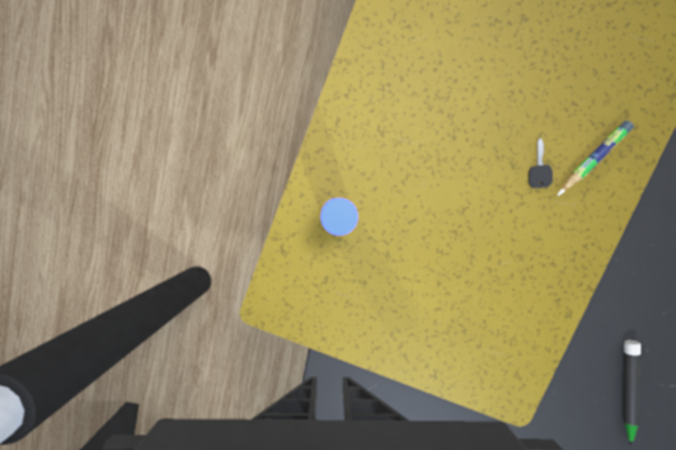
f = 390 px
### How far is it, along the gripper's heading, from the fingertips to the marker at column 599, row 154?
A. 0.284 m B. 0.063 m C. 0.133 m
A

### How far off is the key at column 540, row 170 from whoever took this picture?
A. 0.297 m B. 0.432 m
B

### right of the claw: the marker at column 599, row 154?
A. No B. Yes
B

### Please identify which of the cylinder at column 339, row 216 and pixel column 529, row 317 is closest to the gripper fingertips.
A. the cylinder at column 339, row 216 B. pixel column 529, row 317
A

